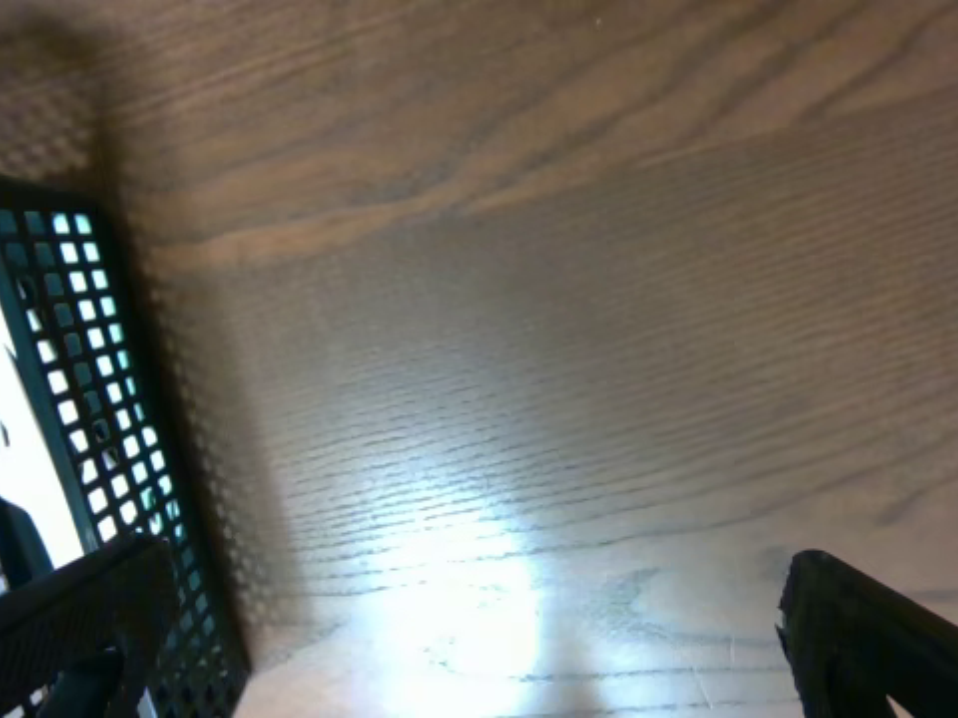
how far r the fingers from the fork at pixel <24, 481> 32.1 cm.
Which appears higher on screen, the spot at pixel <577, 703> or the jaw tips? The jaw tips.
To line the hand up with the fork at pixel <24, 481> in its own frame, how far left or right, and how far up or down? Left 22.6 cm; down 12.0 cm.
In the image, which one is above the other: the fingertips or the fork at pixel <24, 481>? The fork at pixel <24, 481>.
